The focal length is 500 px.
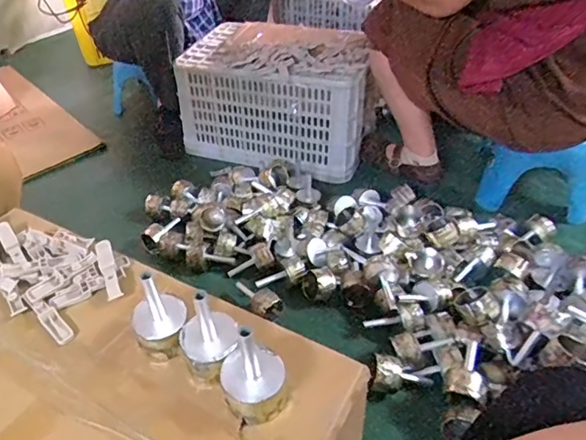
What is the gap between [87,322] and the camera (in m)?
0.58

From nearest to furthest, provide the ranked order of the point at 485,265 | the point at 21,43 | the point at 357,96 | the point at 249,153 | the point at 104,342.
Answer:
the point at 104,342
the point at 485,265
the point at 357,96
the point at 249,153
the point at 21,43

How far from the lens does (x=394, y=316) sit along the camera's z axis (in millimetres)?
997

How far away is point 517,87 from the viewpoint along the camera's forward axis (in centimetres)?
108.9

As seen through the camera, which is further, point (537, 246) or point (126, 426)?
point (537, 246)

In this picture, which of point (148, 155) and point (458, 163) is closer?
point (458, 163)

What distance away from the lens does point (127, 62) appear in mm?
1607

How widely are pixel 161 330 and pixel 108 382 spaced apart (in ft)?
0.26

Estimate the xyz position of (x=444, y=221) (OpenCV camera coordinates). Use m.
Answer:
(0.326, 0.003, 1.169)

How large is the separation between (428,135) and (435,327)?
586 millimetres

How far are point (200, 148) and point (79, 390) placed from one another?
112.0cm

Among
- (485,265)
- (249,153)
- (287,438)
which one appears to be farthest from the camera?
(249,153)

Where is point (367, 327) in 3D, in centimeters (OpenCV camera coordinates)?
(14.0, 20.8, 101.8)

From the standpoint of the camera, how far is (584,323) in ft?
2.87

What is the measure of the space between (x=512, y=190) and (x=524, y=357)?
544mm

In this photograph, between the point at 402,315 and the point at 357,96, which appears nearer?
the point at 402,315

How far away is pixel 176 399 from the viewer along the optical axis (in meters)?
0.51

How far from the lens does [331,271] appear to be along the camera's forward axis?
3.563 feet

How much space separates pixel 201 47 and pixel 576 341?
1.21 m

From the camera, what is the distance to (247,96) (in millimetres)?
1394

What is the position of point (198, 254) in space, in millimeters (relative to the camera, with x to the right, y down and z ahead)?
(-218, 77, 1117)

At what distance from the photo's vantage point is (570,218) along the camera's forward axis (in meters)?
1.36

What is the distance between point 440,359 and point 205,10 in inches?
54.14
